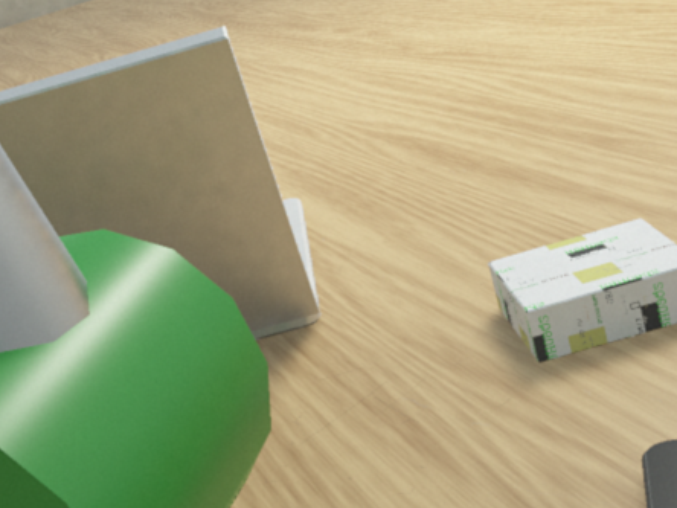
Measured in 3D, the distance from pixel (503, 485) to the box at (598, 289) is 122 mm.
Looking at pixel (388, 250) and the box at (598, 289), the one further back is pixel (388, 250).
Seen from the camera, pixel (87, 183) lies at a depth of 562 mm.
Ranking pixel (635, 226) and pixel (26, 414) by depth, the farther comes out as pixel (635, 226).
Looking through the camera, pixel (503, 485) is about 476 mm away.
Of pixel (435, 96) and pixel (551, 154), the camera is farther from pixel (435, 96).
The direct distance between pixel (635, 226) and pixel (388, 250) works out to 184 mm.
